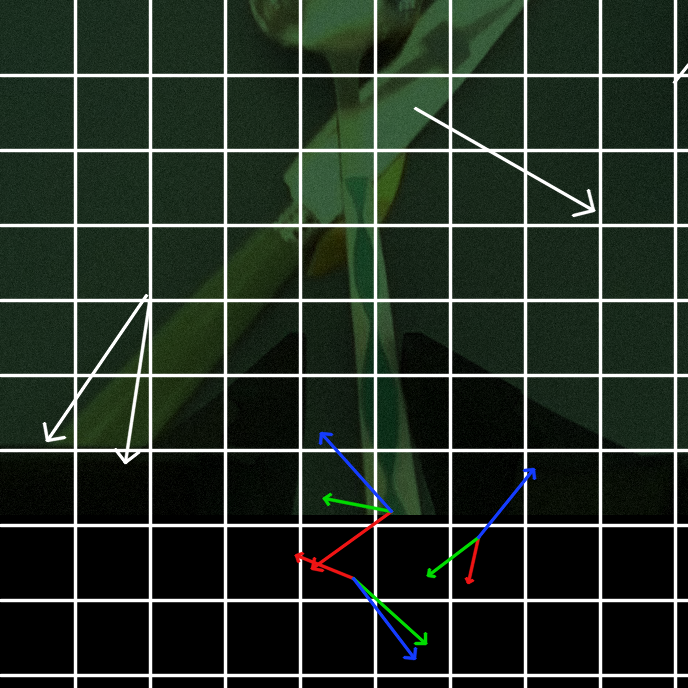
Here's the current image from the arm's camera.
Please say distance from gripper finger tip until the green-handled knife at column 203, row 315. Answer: 3.8 cm.
